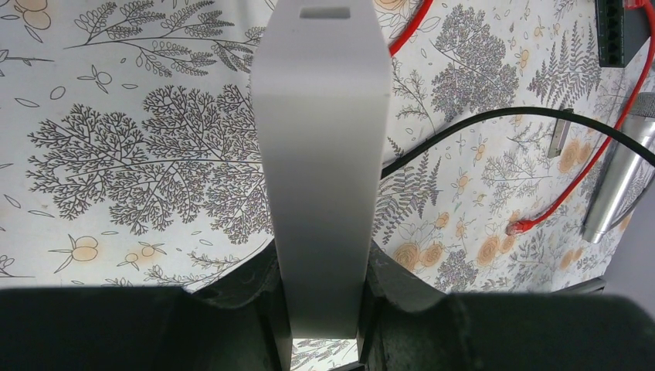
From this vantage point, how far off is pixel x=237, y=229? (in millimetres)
220 millimetres.
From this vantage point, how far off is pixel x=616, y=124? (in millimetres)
464 millimetres.
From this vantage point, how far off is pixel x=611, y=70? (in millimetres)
415 millimetres.
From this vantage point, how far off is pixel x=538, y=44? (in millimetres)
321 millimetres.
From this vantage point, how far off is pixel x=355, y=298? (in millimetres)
98 millimetres.
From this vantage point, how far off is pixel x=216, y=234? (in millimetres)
214 millimetres.
